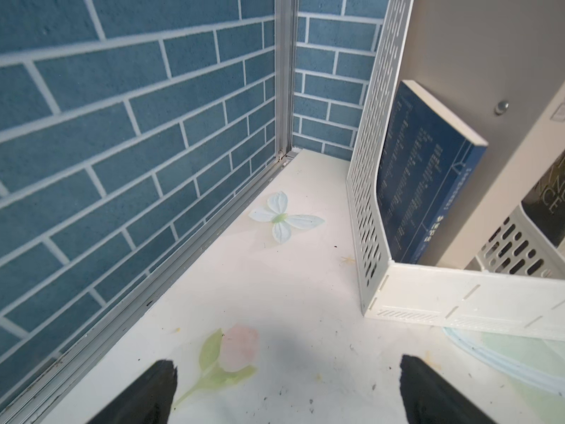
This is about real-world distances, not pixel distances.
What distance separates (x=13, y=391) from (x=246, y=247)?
0.863 ft

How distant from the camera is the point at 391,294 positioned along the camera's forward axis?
0.755 feet

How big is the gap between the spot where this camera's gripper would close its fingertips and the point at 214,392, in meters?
0.159

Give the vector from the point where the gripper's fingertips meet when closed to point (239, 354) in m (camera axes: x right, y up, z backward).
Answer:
(-0.043, -0.076, -0.134)

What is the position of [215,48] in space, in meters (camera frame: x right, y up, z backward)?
(-0.094, 0.215, -0.348)

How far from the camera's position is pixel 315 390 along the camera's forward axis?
0.674 feet

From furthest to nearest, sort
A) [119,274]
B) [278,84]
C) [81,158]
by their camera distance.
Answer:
[278,84], [119,274], [81,158]

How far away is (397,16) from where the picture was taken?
0.252 m

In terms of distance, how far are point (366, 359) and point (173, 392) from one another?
196 millimetres

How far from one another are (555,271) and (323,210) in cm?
27.2

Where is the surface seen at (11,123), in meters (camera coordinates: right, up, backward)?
(-0.215, 0.066, -0.198)

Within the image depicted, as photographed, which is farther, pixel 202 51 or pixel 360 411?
pixel 202 51

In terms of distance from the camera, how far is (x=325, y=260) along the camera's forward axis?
1.066 ft

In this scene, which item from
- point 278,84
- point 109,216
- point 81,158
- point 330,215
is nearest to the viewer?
point 81,158

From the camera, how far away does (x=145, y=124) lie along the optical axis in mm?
292

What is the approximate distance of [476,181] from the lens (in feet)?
0.566

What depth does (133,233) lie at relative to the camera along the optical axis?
12.72 inches

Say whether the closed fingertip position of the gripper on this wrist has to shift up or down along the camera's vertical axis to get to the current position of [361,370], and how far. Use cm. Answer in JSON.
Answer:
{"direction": "down", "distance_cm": 8.6}

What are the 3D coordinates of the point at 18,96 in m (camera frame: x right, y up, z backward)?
(-0.208, 0.086, -0.197)

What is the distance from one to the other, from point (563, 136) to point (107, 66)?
1.179 feet

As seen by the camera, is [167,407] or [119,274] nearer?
[167,407]

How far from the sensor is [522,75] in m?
0.144

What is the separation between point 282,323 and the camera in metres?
0.249

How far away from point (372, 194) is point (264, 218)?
6.85 inches

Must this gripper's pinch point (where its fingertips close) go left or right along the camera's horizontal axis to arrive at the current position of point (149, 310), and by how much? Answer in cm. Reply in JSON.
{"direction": "left", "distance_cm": 14.8}

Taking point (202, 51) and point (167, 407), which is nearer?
point (167, 407)

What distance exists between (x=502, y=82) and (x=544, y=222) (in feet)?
0.611
